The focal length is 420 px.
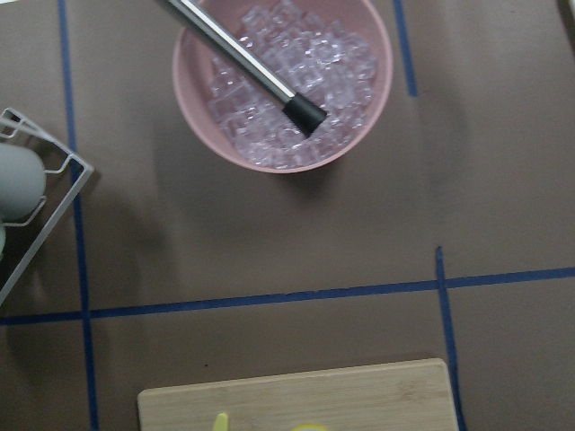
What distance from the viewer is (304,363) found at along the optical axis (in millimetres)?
450

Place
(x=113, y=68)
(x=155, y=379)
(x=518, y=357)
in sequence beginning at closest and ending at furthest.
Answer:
(x=518, y=357) → (x=155, y=379) → (x=113, y=68)

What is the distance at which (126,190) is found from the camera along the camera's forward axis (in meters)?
0.487

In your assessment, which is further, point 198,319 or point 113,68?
point 113,68

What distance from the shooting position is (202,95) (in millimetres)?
428

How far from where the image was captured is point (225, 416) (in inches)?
17.28

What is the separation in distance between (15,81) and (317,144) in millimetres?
388

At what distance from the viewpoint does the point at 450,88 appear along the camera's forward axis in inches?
18.01

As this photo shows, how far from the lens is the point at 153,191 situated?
1.586 feet

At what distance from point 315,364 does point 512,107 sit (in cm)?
34.8

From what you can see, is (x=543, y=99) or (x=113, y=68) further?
(x=113, y=68)

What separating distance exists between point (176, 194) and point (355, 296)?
23.2cm

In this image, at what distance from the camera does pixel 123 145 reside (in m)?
0.492

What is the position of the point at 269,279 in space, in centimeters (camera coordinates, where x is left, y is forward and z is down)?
(2.0, 46.1, 6.8)

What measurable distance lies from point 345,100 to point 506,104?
17.7cm

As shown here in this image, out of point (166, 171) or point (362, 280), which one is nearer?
point (362, 280)

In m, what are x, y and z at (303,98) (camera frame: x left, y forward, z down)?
(-0.013, 0.353, -0.101)

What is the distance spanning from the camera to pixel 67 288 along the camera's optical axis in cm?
48.5

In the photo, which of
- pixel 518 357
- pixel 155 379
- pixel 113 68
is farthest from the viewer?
pixel 113 68

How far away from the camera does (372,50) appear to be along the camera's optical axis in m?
0.415

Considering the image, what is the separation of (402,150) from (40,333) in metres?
0.463

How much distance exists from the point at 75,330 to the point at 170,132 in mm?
254

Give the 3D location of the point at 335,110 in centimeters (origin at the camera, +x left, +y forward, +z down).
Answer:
(-4.9, 43.2, -11.1)
